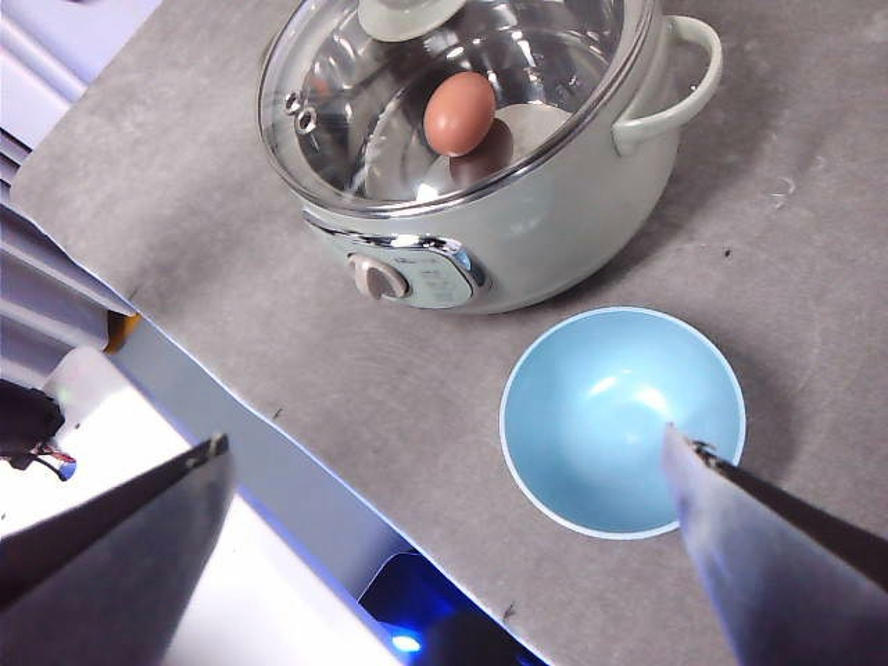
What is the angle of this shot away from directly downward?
33 deg
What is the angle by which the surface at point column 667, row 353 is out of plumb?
26 deg
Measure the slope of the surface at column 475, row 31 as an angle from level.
73 deg
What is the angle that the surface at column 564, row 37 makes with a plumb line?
21 deg
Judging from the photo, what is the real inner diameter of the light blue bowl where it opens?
11.2 cm
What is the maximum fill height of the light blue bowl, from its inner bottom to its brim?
4.8 cm
